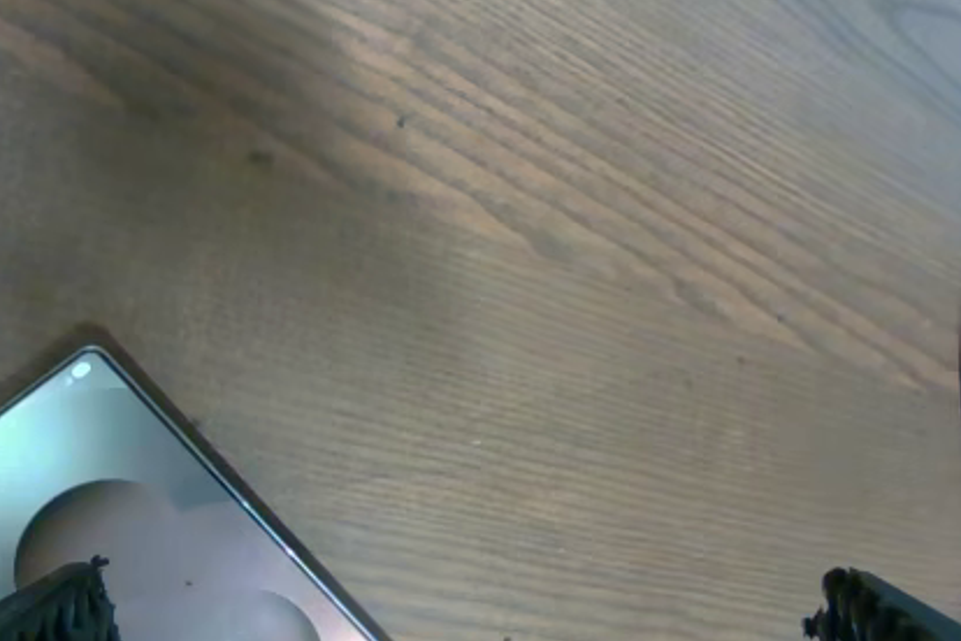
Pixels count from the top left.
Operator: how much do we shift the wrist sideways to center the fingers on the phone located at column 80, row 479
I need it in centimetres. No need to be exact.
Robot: left: 12 centimetres
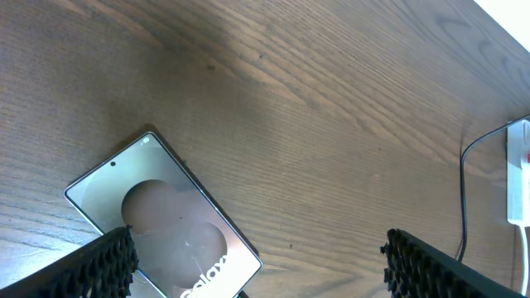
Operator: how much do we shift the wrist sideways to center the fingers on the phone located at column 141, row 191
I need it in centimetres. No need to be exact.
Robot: left: 10 centimetres
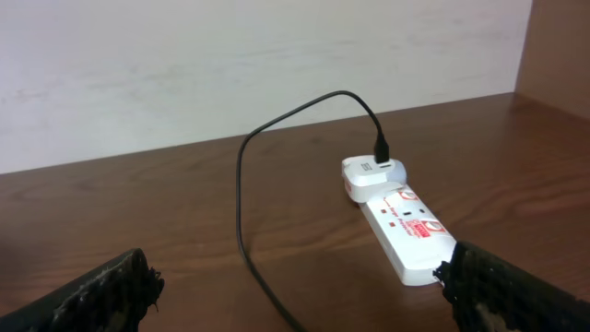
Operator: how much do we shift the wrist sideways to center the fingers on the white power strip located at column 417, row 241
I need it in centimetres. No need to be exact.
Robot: right: 12 centimetres
